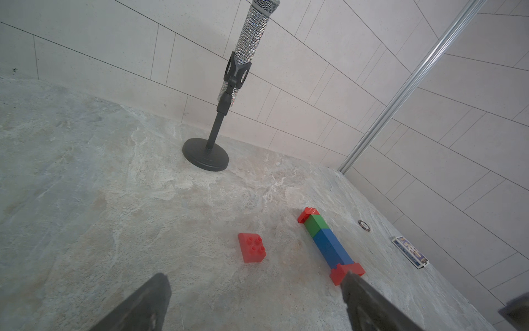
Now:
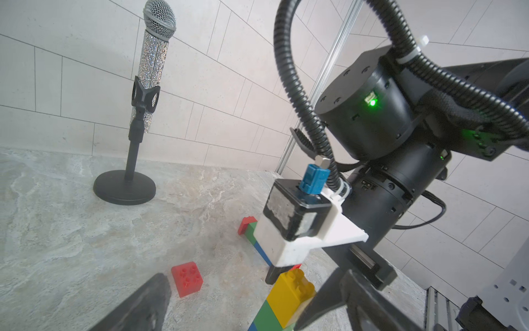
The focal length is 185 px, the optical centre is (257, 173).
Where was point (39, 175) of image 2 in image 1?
[148, 131]
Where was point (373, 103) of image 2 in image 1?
moved
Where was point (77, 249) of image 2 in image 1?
[170, 196]
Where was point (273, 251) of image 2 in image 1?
moved
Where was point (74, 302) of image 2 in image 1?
[166, 237]
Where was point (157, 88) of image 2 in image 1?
[249, 64]
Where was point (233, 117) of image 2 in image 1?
[306, 104]
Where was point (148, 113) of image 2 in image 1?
[236, 89]
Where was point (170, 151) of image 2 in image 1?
[242, 129]
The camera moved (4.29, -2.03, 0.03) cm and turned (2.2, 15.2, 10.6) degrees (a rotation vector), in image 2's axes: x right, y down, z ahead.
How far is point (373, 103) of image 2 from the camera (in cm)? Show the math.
Match in image 1: it moved, so can't triangulate
Estimated depth ≈ 15.0 cm
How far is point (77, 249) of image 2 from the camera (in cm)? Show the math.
Match in image 1: (170, 196)
Lens distortion: small
Corrected for the turn = (170, 196) rotated by (-2.2, -15.2, -10.6) degrees = (107, 232)
Shift in x = 107 − 77 = 30 px
Pixels from centre = 107 − 257 = -150 px
Depth = (focal length × move right − pixels from centre × move ahead) ÷ shift = (185 × 4.29 − (-150) × 0.03) ÷ 30 = (793.65 − (-4.5)) ÷ 30 = 798.15 ÷ 30 = 26.6 cm
